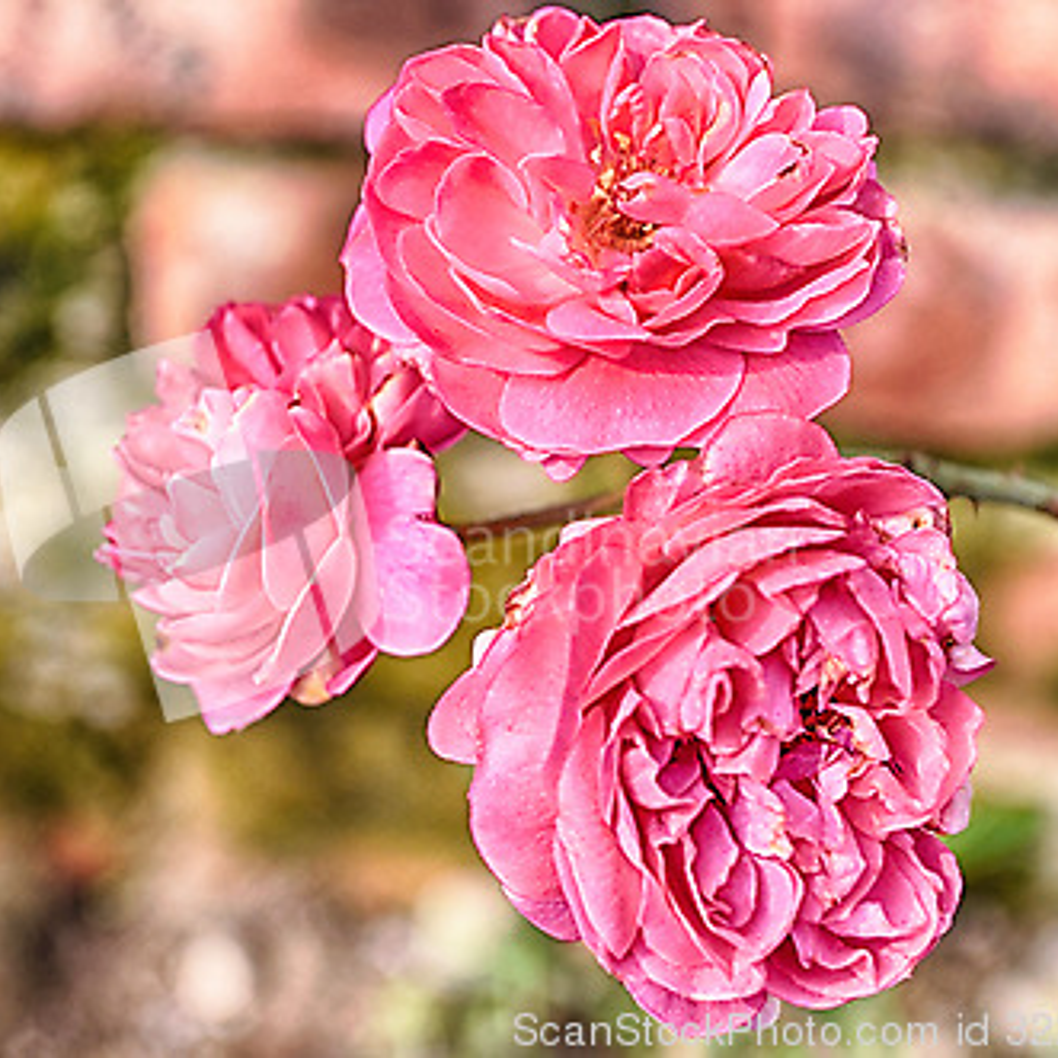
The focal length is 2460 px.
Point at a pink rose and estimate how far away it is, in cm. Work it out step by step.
Location: (733, 730)
Endpoints: (663, 1018), (810, 429)
Apparent size = √((810 - 663)² + (1018 - 429)²) = 607 px
Actual size ≈ 7.2 cm
Distance = focal length × actual size / apparent size = 2460 × 7.2 / 607 = 29.2 cm
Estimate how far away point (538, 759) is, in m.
0.29
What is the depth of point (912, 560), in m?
0.29
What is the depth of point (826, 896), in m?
0.29
